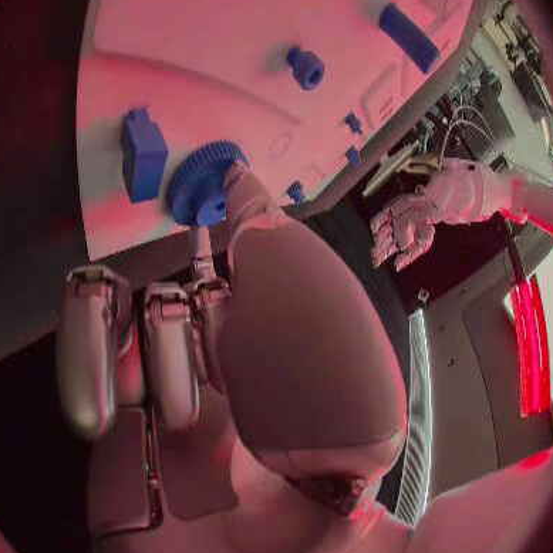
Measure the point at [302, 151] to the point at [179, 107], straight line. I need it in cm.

Around 14.1 centimeters, point to point.

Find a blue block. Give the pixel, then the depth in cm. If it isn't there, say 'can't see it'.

[144, 155], 4.5 centimeters

